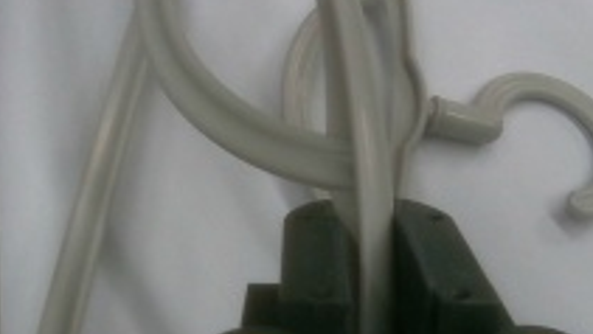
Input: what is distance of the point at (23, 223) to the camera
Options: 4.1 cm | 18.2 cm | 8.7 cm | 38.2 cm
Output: 18.2 cm
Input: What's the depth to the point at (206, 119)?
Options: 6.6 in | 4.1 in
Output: 4.1 in
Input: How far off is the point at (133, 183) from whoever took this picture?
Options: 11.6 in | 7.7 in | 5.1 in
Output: 7.7 in
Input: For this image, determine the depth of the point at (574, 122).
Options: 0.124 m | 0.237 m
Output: 0.237 m
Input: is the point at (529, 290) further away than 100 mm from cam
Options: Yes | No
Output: Yes
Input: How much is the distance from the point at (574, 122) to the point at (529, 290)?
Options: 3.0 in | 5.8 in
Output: 3.0 in
